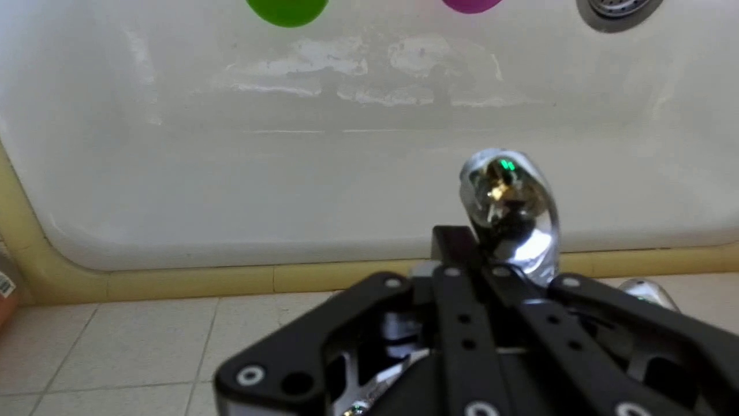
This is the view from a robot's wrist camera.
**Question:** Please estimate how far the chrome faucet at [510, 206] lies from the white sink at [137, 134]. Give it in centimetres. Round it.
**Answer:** 46

